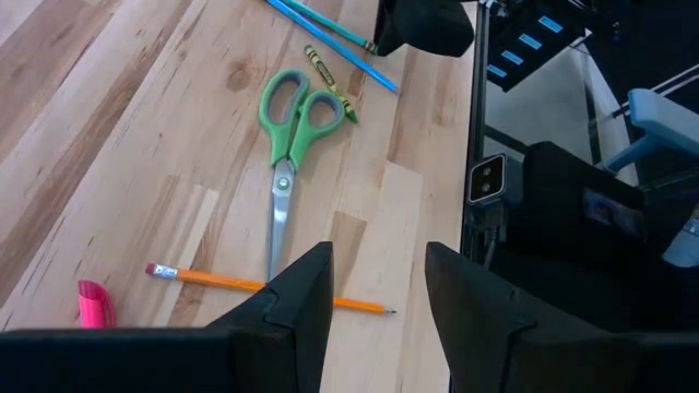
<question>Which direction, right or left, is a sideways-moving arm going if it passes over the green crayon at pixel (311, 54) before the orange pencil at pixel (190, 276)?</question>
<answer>left</answer>
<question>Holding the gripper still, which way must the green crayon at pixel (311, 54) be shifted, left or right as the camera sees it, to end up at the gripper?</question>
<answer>right</answer>
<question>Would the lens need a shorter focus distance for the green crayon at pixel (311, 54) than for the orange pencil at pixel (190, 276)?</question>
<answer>no</answer>
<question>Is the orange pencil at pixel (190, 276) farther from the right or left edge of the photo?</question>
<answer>right</answer>
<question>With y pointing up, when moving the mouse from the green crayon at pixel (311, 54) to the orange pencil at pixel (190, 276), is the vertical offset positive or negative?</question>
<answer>negative</answer>
